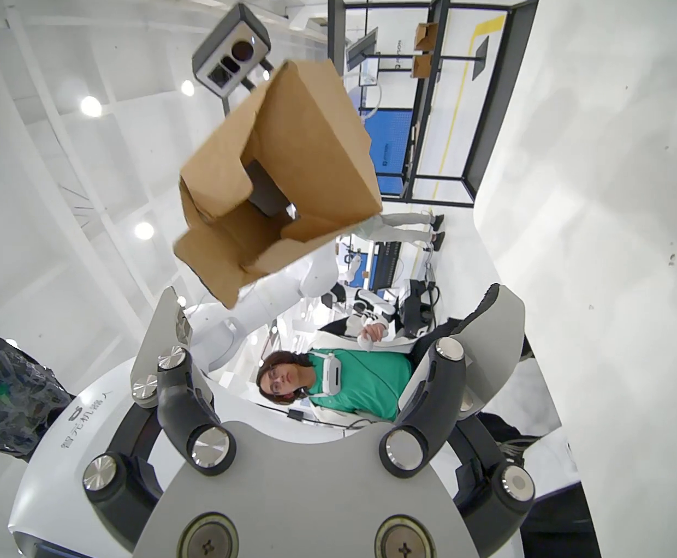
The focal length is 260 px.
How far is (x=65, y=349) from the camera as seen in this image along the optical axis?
8.207 ft

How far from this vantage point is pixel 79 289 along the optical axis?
253.9cm

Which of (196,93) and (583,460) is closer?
(583,460)

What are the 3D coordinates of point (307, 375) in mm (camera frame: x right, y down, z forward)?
(-145, 407, 1135)

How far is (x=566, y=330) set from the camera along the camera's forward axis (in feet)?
0.869

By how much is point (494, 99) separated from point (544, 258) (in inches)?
46.68

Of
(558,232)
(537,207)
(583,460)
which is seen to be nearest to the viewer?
(583,460)

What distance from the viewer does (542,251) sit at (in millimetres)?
315

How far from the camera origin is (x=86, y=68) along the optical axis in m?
2.265

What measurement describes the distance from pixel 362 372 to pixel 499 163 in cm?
91.3

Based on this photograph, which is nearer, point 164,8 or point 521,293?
point 521,293

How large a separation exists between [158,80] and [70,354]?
337.9cm

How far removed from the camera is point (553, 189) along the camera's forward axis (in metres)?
0.297

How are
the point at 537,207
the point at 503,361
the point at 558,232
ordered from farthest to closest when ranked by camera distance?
the point at 537,207 → the point at 558,232 → the point at 503,361

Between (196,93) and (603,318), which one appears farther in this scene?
(196,93)

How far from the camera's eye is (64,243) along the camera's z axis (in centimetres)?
234.8

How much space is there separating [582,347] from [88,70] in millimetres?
4114

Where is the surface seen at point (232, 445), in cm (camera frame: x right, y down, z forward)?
(-2.4, 3.8, 5.9)

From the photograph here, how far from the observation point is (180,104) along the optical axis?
3295 mm

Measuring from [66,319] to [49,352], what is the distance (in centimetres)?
35.3

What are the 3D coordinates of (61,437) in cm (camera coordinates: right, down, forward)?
(-32.1, 18.6, 27.3)

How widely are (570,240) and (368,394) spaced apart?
97.9 cm

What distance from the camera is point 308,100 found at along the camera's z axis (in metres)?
0.123
